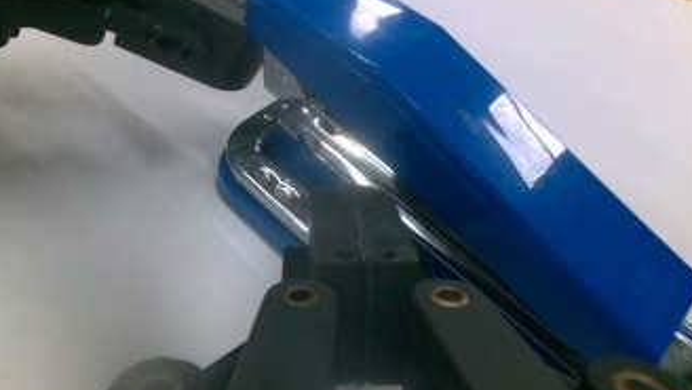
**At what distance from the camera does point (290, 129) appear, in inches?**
about 4.8 inches

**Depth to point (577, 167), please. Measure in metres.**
about 0.093 metres

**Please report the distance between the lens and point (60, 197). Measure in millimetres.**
about 134 millimetres

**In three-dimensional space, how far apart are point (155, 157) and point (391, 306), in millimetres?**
about 106 millimetres

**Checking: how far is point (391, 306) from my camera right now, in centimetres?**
about 7.3 centimetres

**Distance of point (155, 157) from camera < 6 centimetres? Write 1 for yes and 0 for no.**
0

